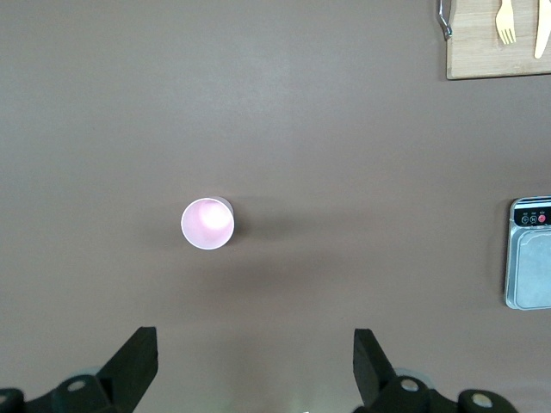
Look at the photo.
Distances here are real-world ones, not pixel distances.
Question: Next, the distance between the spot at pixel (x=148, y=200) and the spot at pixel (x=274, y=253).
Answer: 0.228 m

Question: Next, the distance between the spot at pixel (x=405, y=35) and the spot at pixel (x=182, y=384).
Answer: 0.714 m

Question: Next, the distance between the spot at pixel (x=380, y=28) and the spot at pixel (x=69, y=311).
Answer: 0.704 m

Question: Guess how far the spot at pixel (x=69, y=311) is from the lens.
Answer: 0.585 m

